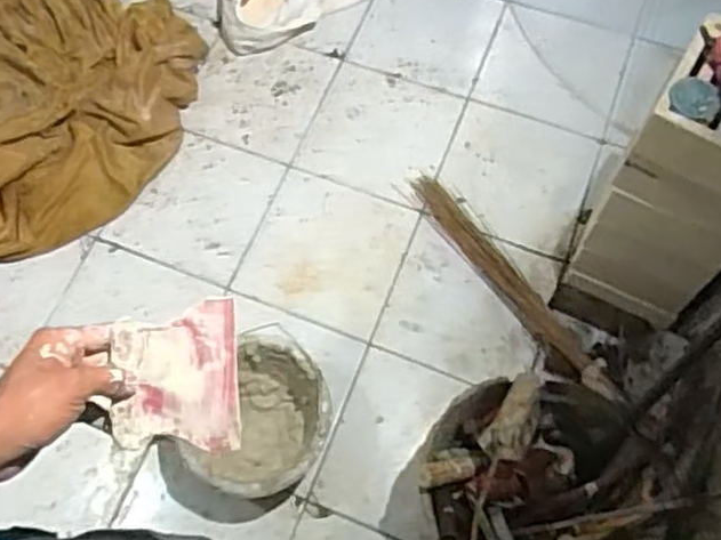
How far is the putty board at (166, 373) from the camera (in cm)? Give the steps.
Edges: (207, 298), (206, 451)
Actual size ≈ 12.3 cm
Size in pixels = √((207 - 206)² + (451 - 298)²) = 153 px
Focal length ≈ 790 px
Distance = focal length × actual size / size in pixels = 790 × 12.3 / 153 = 63.5 cm
